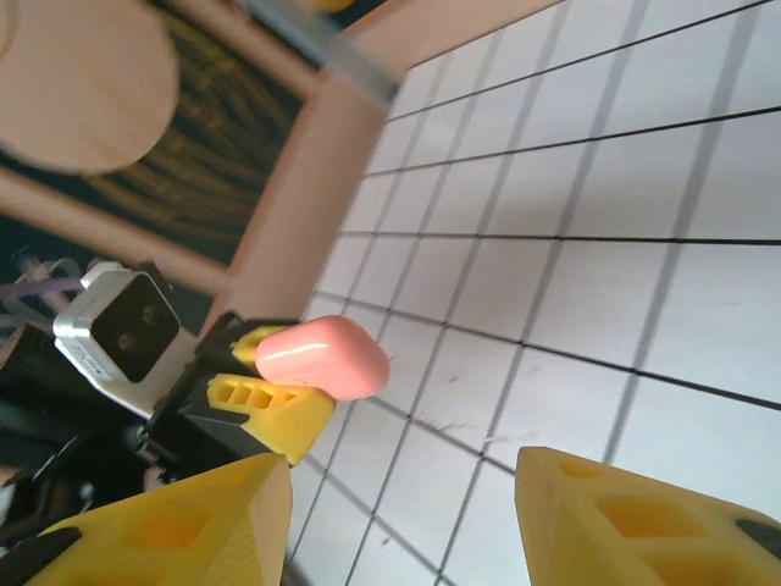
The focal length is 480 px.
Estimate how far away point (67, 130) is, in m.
0.613
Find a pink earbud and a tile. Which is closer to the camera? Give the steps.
Pink earbud: at (330, 354), depth ≈ 19.4 cm
Tile: at (594, 308), depth ≈ 37.5 cm
Compare the depths: 19.4 < 37.5
Answer: pink earbud
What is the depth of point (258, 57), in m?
0.735
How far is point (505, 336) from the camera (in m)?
0.430
